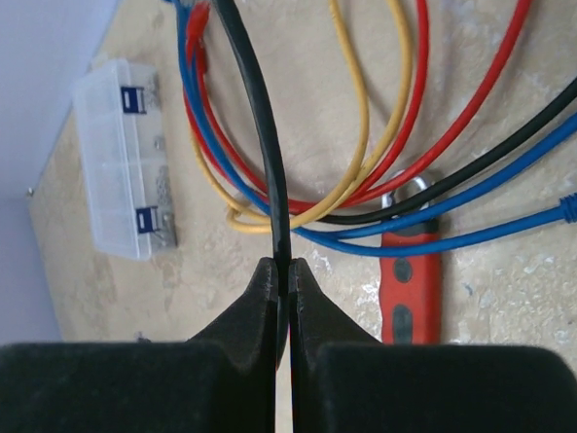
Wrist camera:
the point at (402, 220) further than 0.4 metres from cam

No.

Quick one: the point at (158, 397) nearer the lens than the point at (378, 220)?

Yes.

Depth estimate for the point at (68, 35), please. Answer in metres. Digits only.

0.532

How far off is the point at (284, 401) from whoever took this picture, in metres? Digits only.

0.078

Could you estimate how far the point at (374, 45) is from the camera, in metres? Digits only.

0.249

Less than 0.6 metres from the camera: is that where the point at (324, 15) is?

Yes.

